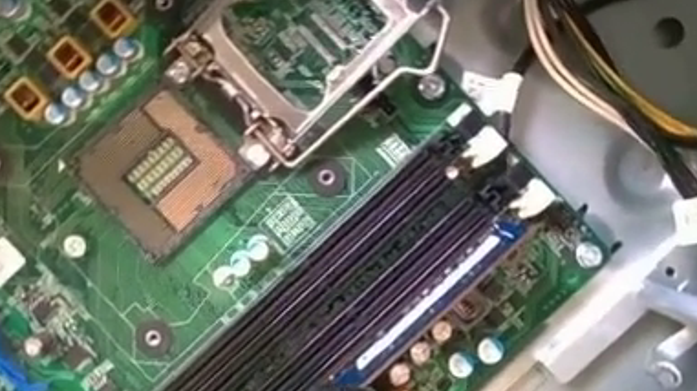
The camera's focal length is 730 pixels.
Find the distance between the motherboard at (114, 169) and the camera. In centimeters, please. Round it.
It's 22 cm away.
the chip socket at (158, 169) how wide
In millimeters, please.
About 39 mm across.
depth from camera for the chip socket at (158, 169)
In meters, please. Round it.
It's roughly 0.23 m from the lens.
